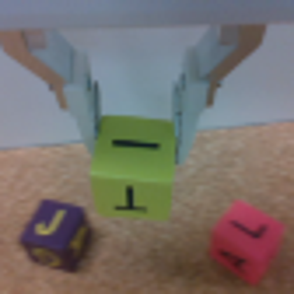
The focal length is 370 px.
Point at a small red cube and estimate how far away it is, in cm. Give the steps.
Pixel: (243, 232)
Edge pixels: (228, 265), (261, 216)
Size in pixels = sqrt((261 - 228)^2 + (265 - 216)^2) = 59 px
Physical size: about 4.0 cm
Depth = focal length * physical size / size in pixels = 370 * 4.0 / 59 = 25.1 cm
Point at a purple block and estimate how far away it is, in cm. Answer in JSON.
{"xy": [57, 229], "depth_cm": 25.0}
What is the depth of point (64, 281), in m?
0.26
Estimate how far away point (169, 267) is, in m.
0.27
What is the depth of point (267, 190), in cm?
30.7
